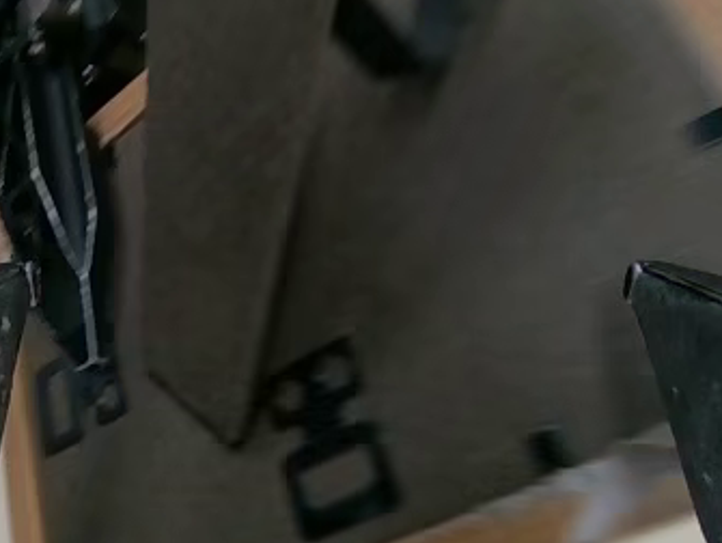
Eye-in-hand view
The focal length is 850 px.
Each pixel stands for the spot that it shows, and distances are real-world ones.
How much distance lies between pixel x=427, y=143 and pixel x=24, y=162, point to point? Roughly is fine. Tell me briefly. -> Estimated: 10 centimeters.
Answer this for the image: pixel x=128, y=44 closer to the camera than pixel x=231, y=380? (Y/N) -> N
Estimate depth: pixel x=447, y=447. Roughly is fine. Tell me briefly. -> It's 13 centimeters away.
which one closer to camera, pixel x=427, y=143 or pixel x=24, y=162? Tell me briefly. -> That's pixel x=427, y=143.
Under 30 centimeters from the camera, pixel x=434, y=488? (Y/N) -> Y
